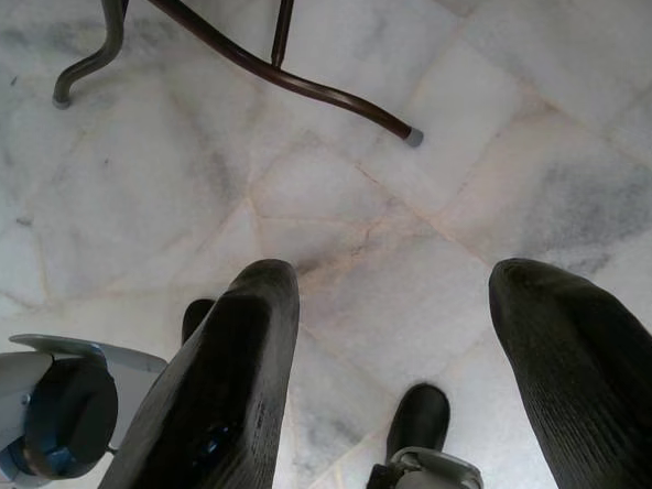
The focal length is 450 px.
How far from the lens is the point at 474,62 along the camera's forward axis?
702 millimetres

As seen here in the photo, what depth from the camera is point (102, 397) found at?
347 millimetres

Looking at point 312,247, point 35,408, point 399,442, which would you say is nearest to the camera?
point 35,408

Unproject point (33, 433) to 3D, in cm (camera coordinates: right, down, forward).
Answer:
(-19.5, 12.6, 30.0)

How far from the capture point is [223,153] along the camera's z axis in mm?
746

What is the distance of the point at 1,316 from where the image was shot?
2.526ft

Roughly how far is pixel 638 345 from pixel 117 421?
40.6 centimetres

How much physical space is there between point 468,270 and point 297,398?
31.2cm

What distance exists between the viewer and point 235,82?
0.767 m

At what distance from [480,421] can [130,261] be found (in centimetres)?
59.3

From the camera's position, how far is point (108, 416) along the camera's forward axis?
347 mm

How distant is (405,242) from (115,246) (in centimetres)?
48.1

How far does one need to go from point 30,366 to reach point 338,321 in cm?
41.7

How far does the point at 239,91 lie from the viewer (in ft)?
2.498

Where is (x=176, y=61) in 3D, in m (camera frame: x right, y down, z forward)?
(-0.267, -0.328, 0.801)

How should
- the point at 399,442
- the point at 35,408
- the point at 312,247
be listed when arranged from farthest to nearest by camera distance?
1. the point at 312,247
2. the point at 399,442
3. the point at 35,408

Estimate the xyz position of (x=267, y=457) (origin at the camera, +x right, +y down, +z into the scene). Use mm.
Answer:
(-10, 36, 76)

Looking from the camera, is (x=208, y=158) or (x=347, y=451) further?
(x=208, y=158)

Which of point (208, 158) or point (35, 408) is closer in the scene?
point (35, 408)

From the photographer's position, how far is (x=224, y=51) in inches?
22.03

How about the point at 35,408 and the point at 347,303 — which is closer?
the point at 35,408

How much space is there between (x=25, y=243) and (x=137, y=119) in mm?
292

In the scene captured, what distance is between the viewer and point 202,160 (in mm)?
751
